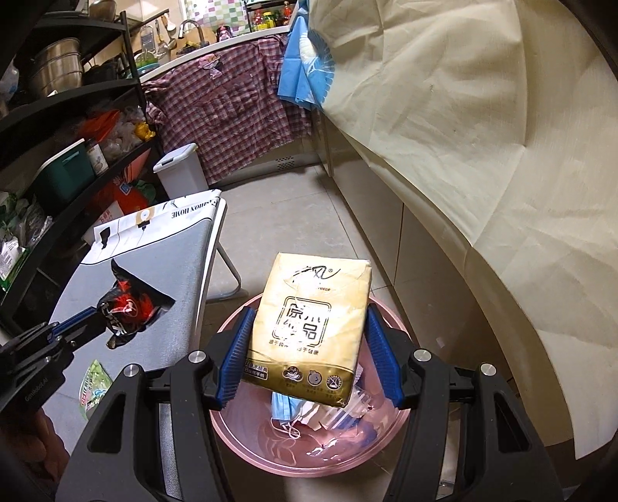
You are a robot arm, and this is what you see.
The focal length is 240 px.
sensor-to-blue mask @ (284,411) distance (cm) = 32.9
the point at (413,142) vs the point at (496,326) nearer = point at (496,326)
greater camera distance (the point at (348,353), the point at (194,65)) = point at (194,65)
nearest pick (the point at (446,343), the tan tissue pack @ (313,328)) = tan tissue pack @ (313,328)
